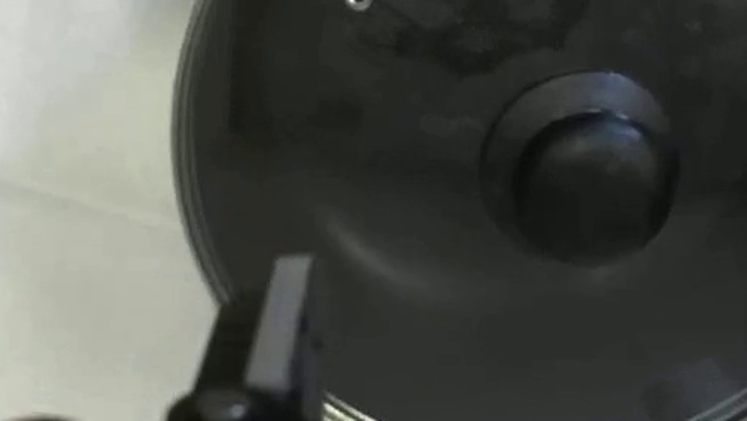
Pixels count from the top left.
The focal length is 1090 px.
From the image, the width of the rounded black knob is estimated at 5.2 cm.
The camera's distance to the rounded black knob comes out to 35.0 cm.
